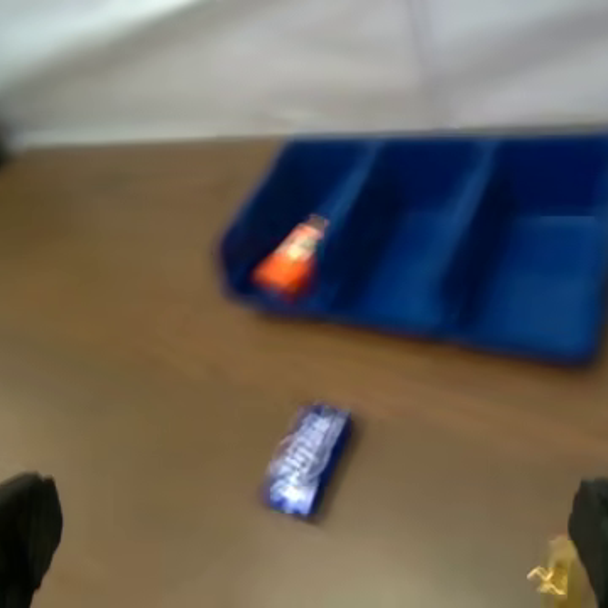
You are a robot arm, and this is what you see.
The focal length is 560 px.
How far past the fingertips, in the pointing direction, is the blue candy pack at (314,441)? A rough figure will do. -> around 22 cm
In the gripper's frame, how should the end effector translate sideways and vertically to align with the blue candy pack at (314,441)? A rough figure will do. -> 1 cm left, 19 cm down
